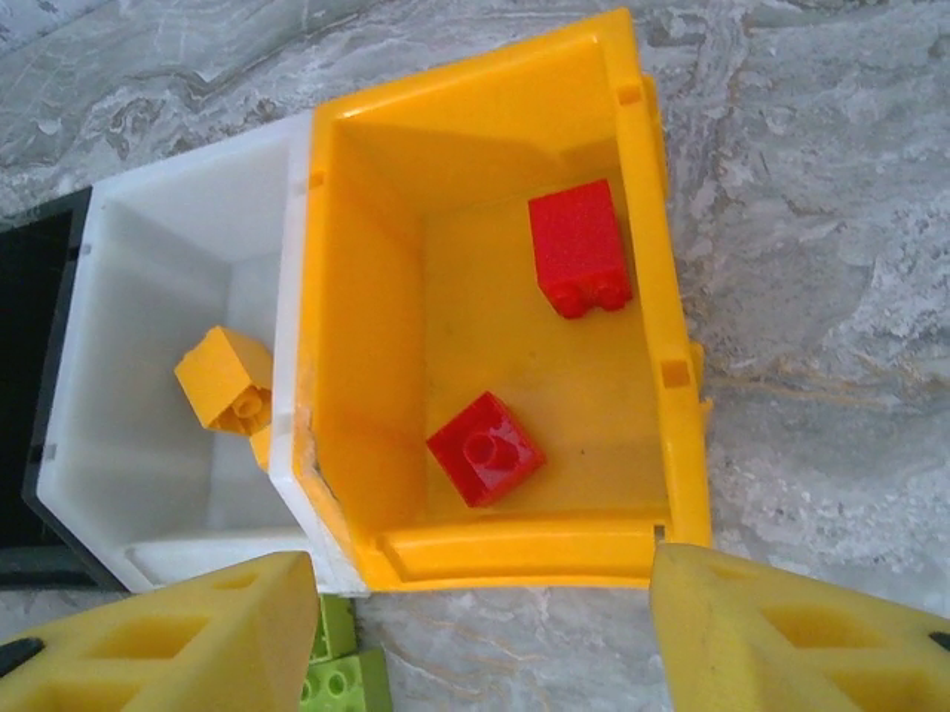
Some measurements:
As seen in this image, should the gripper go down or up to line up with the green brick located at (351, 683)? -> down
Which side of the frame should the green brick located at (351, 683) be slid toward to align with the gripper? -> right
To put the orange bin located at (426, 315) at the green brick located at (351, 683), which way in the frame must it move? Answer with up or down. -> down
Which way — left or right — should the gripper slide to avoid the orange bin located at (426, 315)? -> right
